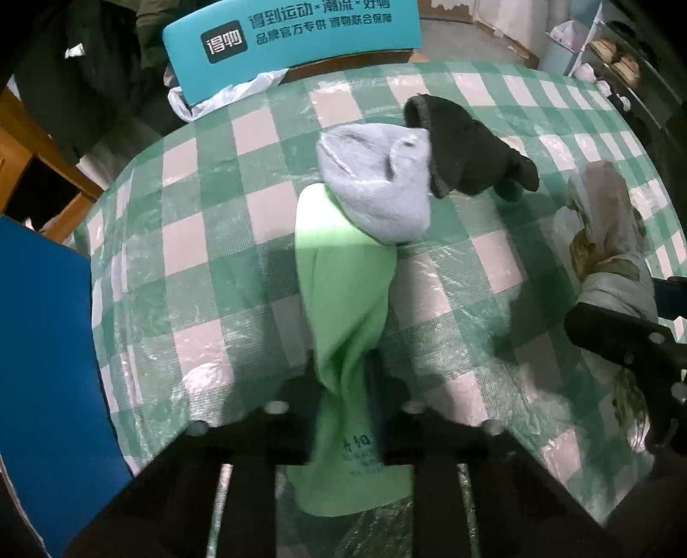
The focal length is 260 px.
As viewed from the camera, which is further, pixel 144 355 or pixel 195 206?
pixel 195 206

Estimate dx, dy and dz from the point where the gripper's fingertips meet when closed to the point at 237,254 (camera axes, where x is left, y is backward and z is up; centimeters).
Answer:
(5.8, -0.8, 5.4)

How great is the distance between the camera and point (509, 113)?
15.1 cm

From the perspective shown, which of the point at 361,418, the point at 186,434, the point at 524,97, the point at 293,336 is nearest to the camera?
the point at 186,434

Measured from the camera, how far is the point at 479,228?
14.2cm

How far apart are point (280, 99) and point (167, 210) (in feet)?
0.369

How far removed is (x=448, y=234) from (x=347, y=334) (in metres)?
0.084

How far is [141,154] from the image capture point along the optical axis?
15.0cm

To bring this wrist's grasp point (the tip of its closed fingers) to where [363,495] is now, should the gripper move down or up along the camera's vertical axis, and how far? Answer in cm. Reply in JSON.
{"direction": "down", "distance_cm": 6.1}

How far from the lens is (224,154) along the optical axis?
5.94 inches

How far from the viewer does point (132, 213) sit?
139 millimetres

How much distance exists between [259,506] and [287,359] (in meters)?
0.085

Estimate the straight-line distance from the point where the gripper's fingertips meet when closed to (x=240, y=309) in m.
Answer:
0.058

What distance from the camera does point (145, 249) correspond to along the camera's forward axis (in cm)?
13.4

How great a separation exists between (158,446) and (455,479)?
152 mm

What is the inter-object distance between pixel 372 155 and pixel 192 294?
0.118 m

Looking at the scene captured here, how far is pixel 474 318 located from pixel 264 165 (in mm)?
156

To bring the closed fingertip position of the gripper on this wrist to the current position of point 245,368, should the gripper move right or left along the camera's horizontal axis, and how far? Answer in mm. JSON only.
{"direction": "left", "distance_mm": 49}

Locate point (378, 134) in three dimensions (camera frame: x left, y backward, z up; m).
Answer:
(-0.016, -0.101, 0.068)

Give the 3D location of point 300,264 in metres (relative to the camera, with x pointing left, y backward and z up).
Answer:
(0.019, -0.119, 0.011)

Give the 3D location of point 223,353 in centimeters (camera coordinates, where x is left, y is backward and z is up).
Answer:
(6.2, -12.5, -3.4)

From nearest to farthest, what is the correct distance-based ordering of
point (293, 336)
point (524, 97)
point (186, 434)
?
point (186, 434) → point (293, 336) → point (524, 97)

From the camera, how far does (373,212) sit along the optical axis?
0.350ft

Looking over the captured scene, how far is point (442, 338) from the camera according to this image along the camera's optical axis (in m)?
0.129

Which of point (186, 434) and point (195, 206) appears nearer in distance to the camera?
point (186, 434)

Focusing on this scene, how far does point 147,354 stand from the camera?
11.7cm

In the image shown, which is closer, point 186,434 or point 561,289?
point 186,434
